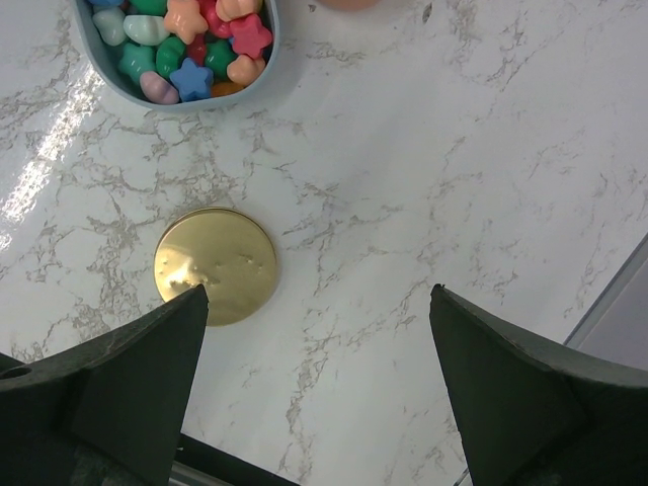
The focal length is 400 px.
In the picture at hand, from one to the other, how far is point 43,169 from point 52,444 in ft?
0.788

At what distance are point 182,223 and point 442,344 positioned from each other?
0.191 metres

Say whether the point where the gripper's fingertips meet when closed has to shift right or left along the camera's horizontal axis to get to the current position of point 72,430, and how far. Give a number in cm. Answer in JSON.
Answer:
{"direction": "left", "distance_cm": 4.3}

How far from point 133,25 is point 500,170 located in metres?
0.270

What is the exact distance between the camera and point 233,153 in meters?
0.269

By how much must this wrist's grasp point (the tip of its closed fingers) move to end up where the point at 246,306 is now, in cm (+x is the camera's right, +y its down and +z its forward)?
(-5.2, 2.4, 13.4)

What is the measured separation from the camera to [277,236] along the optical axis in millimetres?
287

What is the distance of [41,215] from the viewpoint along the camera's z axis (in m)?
0.254

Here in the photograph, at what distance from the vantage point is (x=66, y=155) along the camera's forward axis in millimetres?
249

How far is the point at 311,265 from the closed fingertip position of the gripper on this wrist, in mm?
148

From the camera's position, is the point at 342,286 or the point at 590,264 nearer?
the point at 342,286

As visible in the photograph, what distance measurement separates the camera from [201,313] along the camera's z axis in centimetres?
14.6

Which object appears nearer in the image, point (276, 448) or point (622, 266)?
point (276, 448)

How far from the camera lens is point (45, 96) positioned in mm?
240

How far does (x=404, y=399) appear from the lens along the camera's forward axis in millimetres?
340

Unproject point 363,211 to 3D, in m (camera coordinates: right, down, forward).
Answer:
(0.031, -0.024, 0.296)

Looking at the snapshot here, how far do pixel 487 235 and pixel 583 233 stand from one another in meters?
0.093

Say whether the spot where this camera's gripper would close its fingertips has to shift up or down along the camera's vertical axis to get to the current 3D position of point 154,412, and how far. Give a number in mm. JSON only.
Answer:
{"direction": "down", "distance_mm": 24}

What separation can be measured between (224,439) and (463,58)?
1.131 ft

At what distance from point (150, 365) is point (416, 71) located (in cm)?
26.1

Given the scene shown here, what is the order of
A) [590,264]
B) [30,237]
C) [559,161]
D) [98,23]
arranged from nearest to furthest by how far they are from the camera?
1. [98,23]
2. [30,237]
3. [559,161]
4. [590,264]

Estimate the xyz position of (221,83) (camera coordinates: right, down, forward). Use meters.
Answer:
(-0.062, -0.099, 0.242)

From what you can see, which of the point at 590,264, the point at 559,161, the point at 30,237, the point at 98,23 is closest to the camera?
the point at 98,23

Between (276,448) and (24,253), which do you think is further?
(276,448)

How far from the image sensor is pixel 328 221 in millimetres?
292

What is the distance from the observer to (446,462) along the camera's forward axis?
1.199 feet

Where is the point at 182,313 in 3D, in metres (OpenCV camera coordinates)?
(-0.045, 0.022, 0.126)
